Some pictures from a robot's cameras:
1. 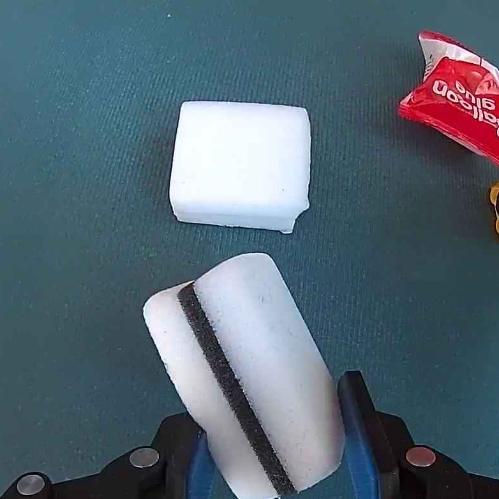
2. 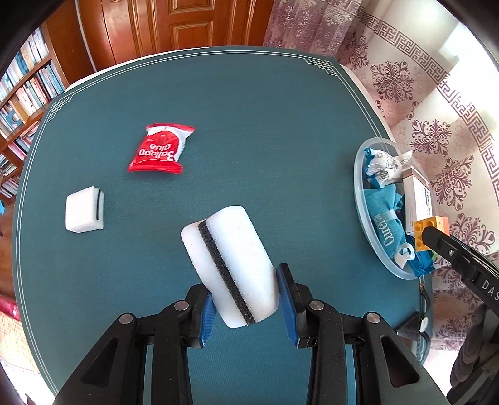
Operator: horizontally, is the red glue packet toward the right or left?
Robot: Left
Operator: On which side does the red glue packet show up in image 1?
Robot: Right
